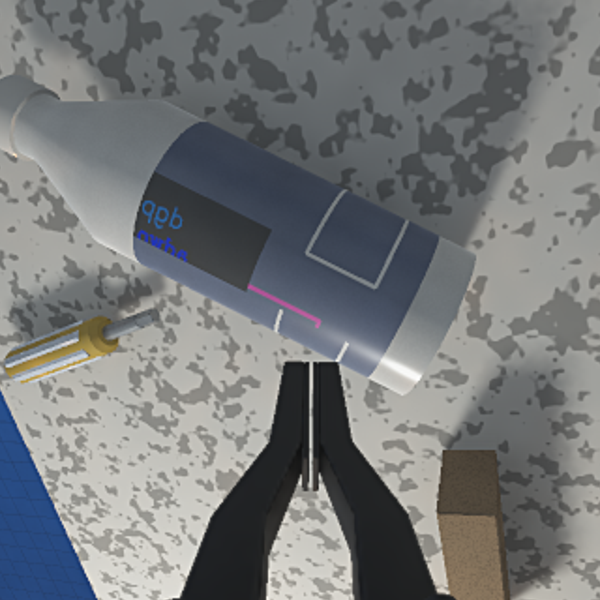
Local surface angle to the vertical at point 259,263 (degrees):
80°
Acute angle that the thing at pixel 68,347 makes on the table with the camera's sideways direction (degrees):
27°
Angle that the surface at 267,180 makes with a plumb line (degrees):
26°
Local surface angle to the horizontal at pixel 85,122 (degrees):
53°
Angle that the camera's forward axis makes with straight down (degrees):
31°
